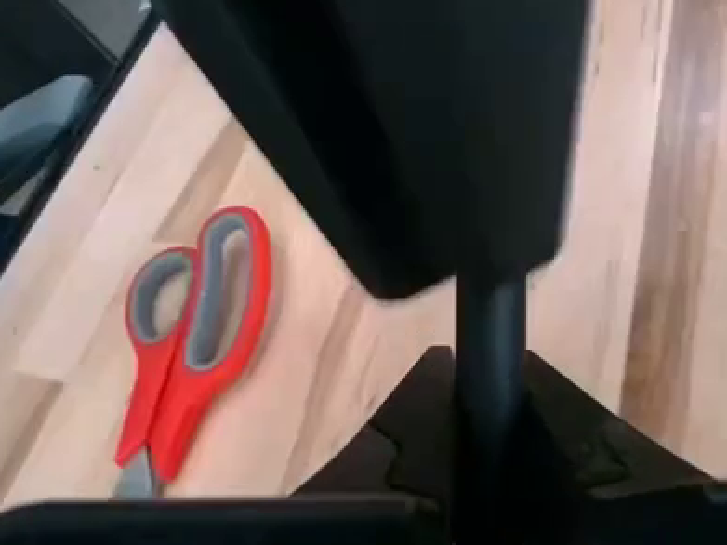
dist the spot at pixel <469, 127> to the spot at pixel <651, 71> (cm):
18.7
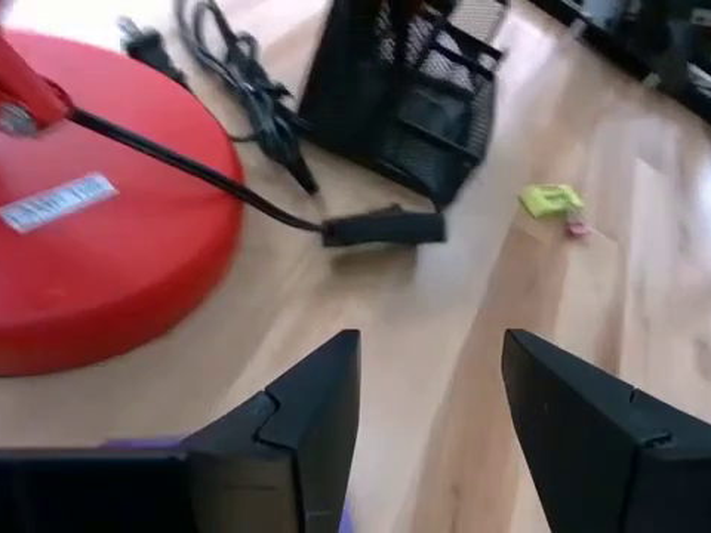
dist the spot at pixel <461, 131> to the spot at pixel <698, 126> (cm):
40.4
